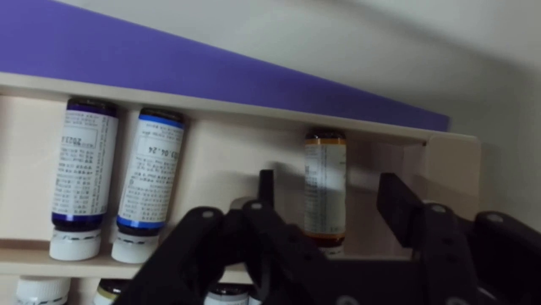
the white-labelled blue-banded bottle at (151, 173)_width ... 0.024m
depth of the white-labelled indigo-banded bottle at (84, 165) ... 0.153m
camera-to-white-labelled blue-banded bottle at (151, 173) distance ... 0.161m
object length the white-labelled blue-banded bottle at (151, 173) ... 0.081m
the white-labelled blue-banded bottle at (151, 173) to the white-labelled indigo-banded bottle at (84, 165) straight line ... 0.031m
